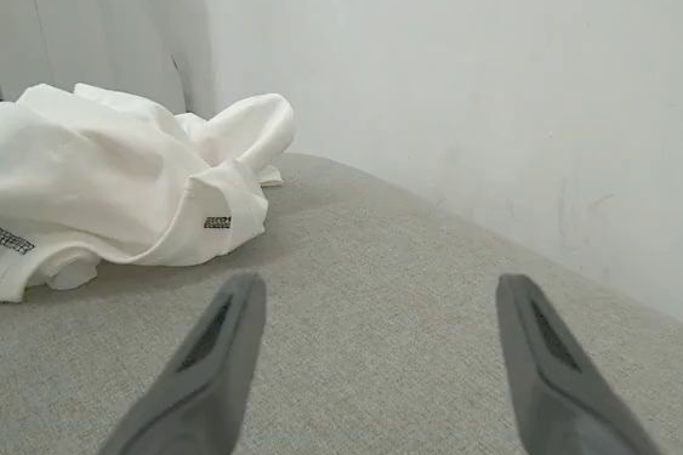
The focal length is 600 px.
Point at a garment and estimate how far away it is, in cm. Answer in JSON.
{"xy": [78, 178], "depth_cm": 31.9}
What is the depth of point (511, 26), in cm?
56.0
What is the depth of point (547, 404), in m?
0.08
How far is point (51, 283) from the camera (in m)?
0.34
